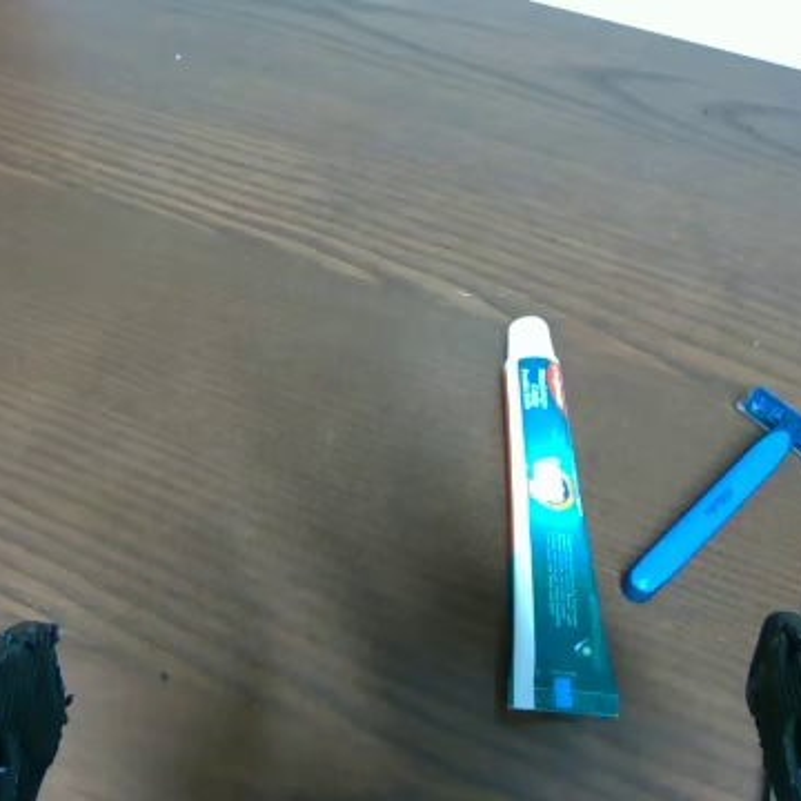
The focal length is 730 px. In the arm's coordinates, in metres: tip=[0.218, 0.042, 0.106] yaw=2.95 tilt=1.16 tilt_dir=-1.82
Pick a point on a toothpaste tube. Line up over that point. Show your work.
Toothpaste tube: at (561, 675)
Spot straight below the gripper: below the picture
Gap right in the picture ≈ 0.066 m
Gap up in the picture ≈ 0.039 m
Picture right, in the arm's axes = (cos(yaw), sin(yaw)) = (cos(2.95), sin(2.95)) = (-0.982, 0.190)
Picture up, in the arm's axes = (-sin(yaw), cos(yaw)) = (-0.190, -0.982)
Move = gap right × picture right + gap up × picture up = 0.066 × (-0.982, 0.190) + 0.039 × (-0.190, -0.982) = (-0.072, -0.026) m
New position = tip + move = (0.218, 0.042) + (-0.072, -0.026) = (0.146, 0.016) m
Distance to move = √((-0.072)² + (-0.026)²) = 0.077 m
Lined up before moving (within 0.02 m)? 0.077 ≥ 0.02, so no
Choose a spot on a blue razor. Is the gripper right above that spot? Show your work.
Blue razor: at (795, 434)
Spot straight below the gripper: below the picture
Gap right in the picture ≈ 0.172 m
Gap up in the picture ≈ 0.136 m
Picture right, in the arm's axes = (cos(yaw), sin(yaw)) = (cos(2.95), sin(2.95)) = (-0.982, 0.190)
Picture up, in the arm's axes = (-sin(yaw), cos(yaw)) = (-0.190, -0.982)
Move = gap right × picture right + gap up × picture up = 0.172 × (-0.982, 0.190) + 0.136 × (-0.190, -0.982) = (-0.195, -0.101) m
New position = tip + move = (0.218, 0.042) + (-0.195, -0.101) = (0.023, -0.059) m
Distance to move = √((-0.195)² + (-0.101)²) = 0.220 m
Lined up (within 0.02 m)? 0.220 ≥ 0.02, so no
